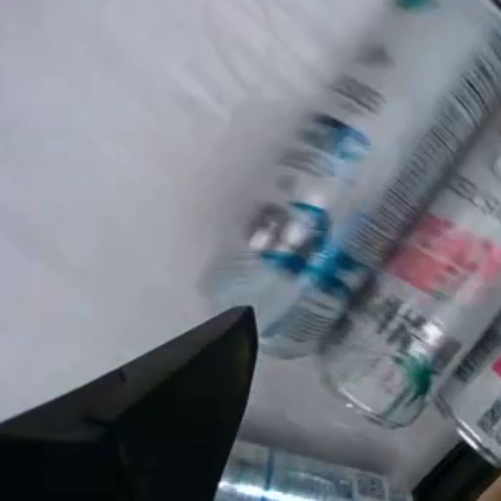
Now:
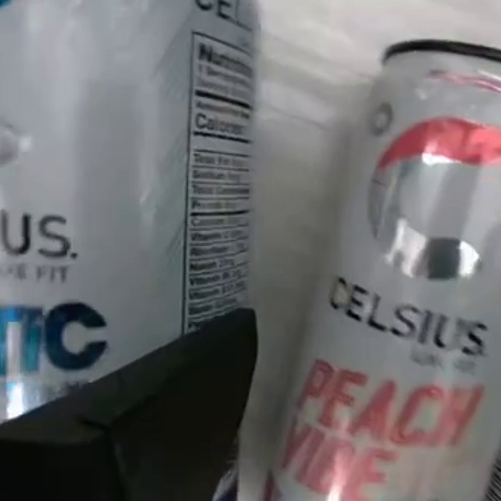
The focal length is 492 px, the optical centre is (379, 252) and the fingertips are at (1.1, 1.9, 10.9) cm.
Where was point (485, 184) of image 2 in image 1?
out of view
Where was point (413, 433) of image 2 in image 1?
[469, 263]
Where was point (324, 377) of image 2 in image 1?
[429, 219]
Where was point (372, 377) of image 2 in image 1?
[458, 227]
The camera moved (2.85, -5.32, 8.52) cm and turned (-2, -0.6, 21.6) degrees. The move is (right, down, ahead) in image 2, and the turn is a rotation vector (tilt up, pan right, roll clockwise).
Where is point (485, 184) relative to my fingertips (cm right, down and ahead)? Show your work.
Match in image 1: out of view, so can't triangulate
Estimated depth ≈ 10.3 cm
Right of the camera = (x - centre x) · depth / focal length = (485 - 379) · 10.3 / 492 = 2.2 cm
Down from the camera = (y - centre y) · depth / focal length = (184 - 252) · 10.3 / 492 = -1.4 cm
From the fingertips = (right, down, depth) - fingertips = (2.2, -1.4, 10.3) - (1.1, 1.9, 10.9) = (1.1, -3.3, -0.6) cm
Would the fingertips close on that exact spot? no
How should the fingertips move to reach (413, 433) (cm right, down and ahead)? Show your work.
Match in image 1: (469, 263)
Lens distortion: small
With the camera's turn undone = (469, 263) rotated by (2, 0.6, -21.6) degrees = (469, 211)
Disparity in y = 211 - 433 = -222 px
Pixels from centre = 211 - 252 = -41 px
Depth = (focal length · move down - pixels from centre · move ahead) / disparity = (492 · (-5.32) - (-41) · 8.52) / (-222) = (-2617.44 - (-349.32)) / (-222) = -2268.12 / (-222) = 10.2 cm
Right of the camera = (x - centre x) · depth / focal length = (413 - 379) · 10.2 / 492 = 0.7 cm
Down from the camera = (y - centre y) · depth / focal length = (433 - 252) · 10.2 / 492 = 3.8 cm
From the fingertips = (right, down, depth) - fingertips = (0.7, 3.8, 10.2) - (1.1, 1.9, 10.9) = (-0.4, 1.9, -0.7) cm
Would the fingertips close on that exact spot? maybe
